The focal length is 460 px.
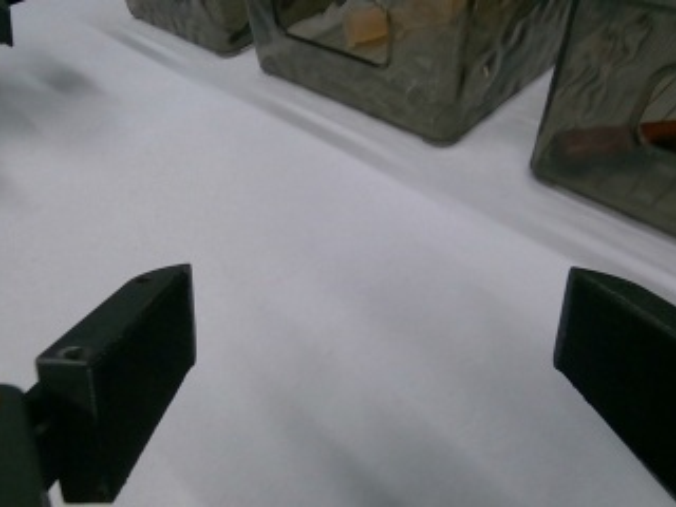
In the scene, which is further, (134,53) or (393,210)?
(134,53)

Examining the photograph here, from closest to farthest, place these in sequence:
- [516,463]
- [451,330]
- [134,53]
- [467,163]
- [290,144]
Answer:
1. [516,463]
2. [451,330]
3. [467,163]
4. [290,144]
5. [134,53]

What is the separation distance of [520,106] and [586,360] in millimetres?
184

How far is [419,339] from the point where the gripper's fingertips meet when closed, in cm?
5.3

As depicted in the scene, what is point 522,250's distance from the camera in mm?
177

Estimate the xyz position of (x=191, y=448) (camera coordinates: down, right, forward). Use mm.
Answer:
(60, -45, 139)

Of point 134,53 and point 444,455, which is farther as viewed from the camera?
point 134,53

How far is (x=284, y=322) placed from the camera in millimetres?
166

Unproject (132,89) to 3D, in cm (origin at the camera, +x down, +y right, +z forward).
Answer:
(-10.9, -13.8, 30.3)

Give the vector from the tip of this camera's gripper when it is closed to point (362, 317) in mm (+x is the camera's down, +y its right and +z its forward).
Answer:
(16, 2, 52)

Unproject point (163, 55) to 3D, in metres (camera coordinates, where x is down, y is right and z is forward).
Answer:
(-0.145, -0.127, 0.332)

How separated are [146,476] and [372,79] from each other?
19.3cm

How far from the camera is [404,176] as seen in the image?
0.212 metres

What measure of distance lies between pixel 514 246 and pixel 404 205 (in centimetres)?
4.8

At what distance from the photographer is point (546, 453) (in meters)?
0.127

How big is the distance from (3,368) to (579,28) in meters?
0.236

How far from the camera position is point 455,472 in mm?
127

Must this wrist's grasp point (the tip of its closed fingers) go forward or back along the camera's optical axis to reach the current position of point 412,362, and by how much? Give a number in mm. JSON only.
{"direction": "forward", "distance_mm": 38}

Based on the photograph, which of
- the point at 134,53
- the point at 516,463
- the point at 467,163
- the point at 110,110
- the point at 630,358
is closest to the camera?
the point at 630,358

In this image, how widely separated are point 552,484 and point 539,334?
0.047 metres

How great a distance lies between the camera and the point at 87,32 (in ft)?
1.252

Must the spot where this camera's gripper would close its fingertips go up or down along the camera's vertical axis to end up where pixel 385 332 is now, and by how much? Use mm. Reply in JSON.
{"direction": "down", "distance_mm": 21}

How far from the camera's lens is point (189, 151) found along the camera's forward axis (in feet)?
0.807

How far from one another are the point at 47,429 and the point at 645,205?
0.636 ft

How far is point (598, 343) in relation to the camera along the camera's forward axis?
0.086 m

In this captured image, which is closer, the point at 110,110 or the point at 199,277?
the point at 199,277

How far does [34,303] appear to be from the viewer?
186 millimetres
